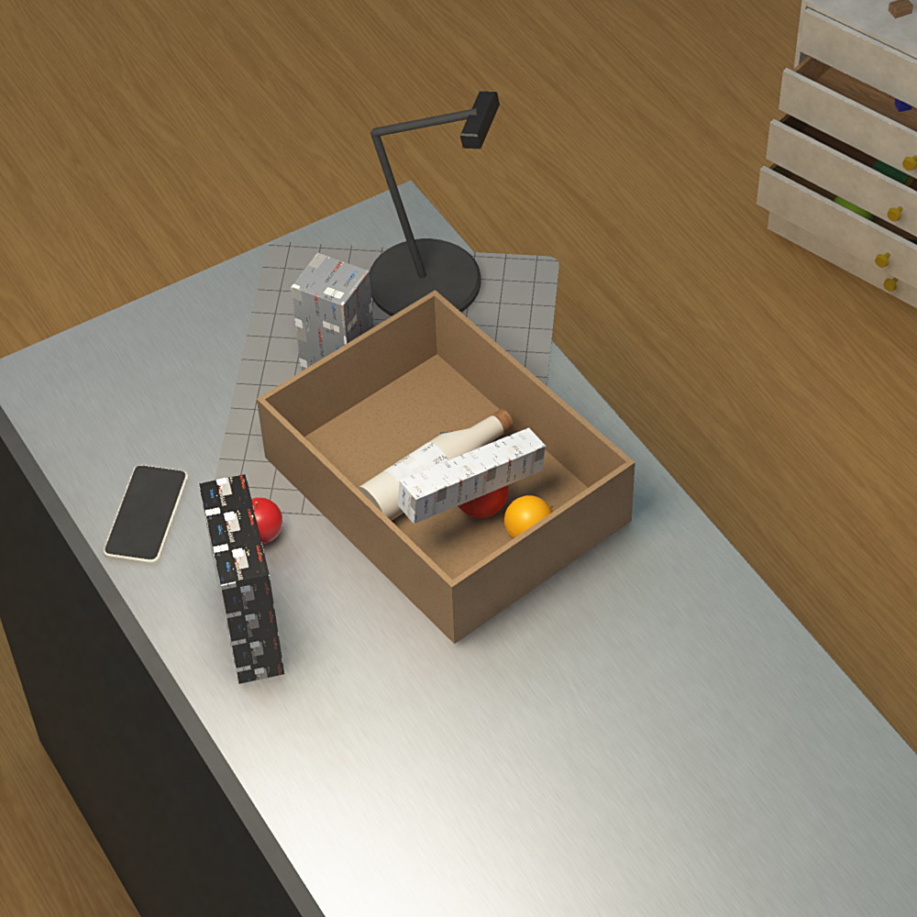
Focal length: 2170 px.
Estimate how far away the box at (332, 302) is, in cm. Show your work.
Physical size ≈ 12.4 cm
Edges: (327, 256), (338, 348)
Size in the image = √((338 − 327)² + (348 − 256)²) = 93 px
Depth = focal length × physical size ÷ size in the image = 2170 × 12.4 ÷ 93 = 289.3 cm
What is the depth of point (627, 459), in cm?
274.9
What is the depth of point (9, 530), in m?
2.90
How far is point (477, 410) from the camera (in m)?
2.96
